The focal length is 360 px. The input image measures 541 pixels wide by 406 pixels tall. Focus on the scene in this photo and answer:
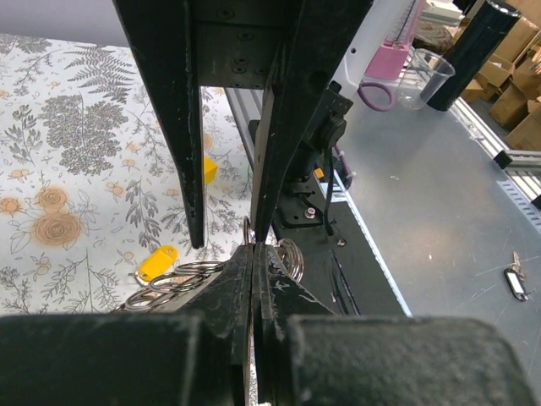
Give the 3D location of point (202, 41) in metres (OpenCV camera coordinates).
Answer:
(-0.026, -0.061, 0.136)

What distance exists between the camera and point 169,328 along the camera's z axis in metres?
0.032

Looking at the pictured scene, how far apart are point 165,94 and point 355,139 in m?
0.541

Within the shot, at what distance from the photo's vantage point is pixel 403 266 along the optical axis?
18.34 inches

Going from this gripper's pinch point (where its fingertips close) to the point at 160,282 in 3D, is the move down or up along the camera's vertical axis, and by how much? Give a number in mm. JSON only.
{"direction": "down", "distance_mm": 58}

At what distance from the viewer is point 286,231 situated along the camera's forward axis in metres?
0.448

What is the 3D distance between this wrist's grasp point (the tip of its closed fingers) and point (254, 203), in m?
0.021

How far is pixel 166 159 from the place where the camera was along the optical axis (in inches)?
18.49

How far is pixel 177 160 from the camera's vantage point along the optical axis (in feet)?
0.437

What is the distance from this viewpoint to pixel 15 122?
0.436 metres

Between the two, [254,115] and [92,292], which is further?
[254,115]

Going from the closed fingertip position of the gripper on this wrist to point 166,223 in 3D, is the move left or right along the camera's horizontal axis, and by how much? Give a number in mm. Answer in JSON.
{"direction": "left", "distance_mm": 111}

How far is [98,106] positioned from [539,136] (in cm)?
287.0

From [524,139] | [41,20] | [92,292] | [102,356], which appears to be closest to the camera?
[102,356]

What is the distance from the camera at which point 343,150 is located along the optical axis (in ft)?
1.943

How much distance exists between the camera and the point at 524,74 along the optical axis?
2.791 m

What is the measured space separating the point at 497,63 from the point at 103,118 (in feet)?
10.827

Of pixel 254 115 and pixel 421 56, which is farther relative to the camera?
pixel 421 56

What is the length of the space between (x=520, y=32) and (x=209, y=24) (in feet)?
12.101

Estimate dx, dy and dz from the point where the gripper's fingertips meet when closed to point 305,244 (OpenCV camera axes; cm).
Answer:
(4.8, 3.0, 29.2)

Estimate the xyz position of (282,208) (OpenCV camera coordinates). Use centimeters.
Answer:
(1.5, 0.7, 46.0)

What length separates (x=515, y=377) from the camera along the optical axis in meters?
0.030

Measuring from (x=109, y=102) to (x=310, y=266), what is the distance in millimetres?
358

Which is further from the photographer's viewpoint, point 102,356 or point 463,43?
point 463,43

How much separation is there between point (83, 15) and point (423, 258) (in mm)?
640

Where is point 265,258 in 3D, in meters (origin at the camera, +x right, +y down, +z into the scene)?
(-0.002, 0.018, 0.121)

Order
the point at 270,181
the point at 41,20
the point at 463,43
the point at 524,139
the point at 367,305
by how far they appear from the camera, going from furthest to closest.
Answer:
1. the point at 524,139
2. the point at 463,43
3. the point at 41,20
4. the point at 367,305
5. the point at 270,181
